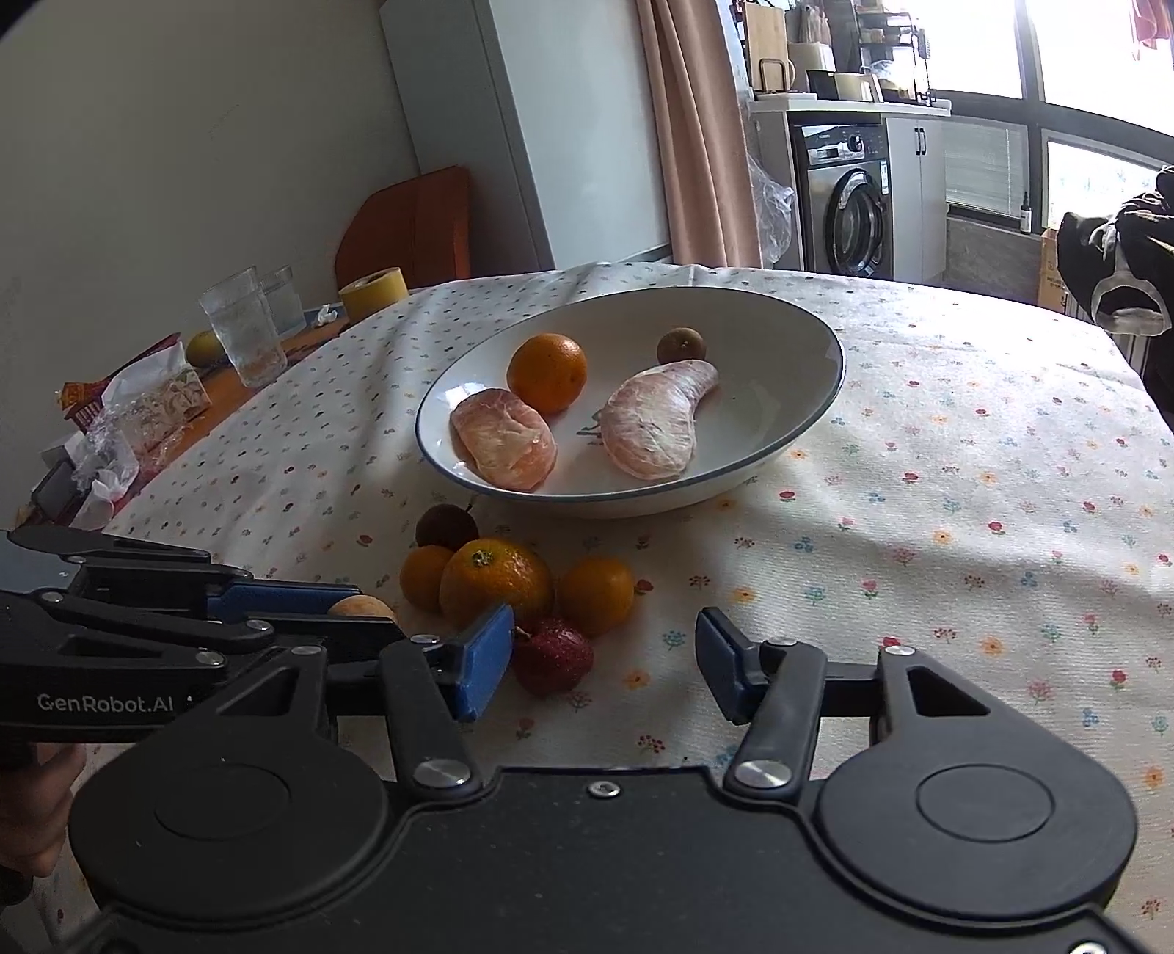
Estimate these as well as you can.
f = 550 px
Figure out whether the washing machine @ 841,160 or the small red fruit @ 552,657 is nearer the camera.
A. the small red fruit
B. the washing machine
A
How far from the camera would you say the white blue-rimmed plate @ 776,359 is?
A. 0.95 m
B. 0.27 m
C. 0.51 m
B
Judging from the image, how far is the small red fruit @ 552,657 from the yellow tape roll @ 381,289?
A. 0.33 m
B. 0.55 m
B
